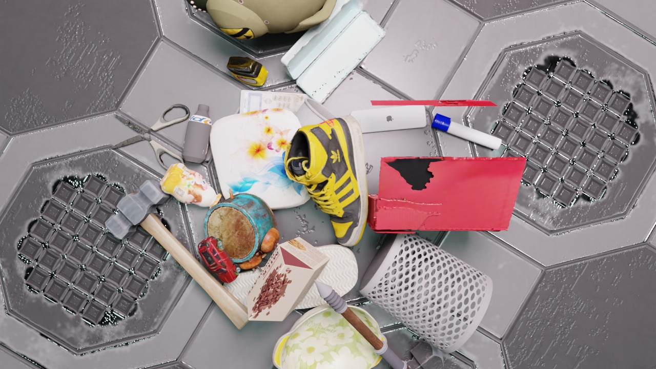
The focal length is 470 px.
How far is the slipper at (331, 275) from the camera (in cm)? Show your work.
Edges: (236, 298), (355, 258)
Physical size parallel to the image plane ~ 23.8 cm
Apparent size = sqrt((355 - 236)**2 + (298 - 258)**2) = 126 px
Depth = focal length * physical size / apparent size = 470 * 23.8 / 126 = 88.8 cm
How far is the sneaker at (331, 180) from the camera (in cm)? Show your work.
Edges: (331, 118), (347, 247)
Physical size parallel to the image plane ~ 22.3 cm
Apparent size = sqrt((347 - 331)**2 + (247 - 118)**2) = 130 px
Depth = focal length * physical size / apparent size = 470 * 22.3 / 130 = 80.6 cm
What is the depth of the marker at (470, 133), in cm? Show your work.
Edges: (433, 119), (500, 145)
Physical size parallel to the image plane ~ 13.9 cm
Apparent size = sqrt((500 - 433)**2 + (145 - 119)**2) = 72 px
Depth = focal length * physical size / apparent size = 470 * 13.9 / 72 = 90.7 cm
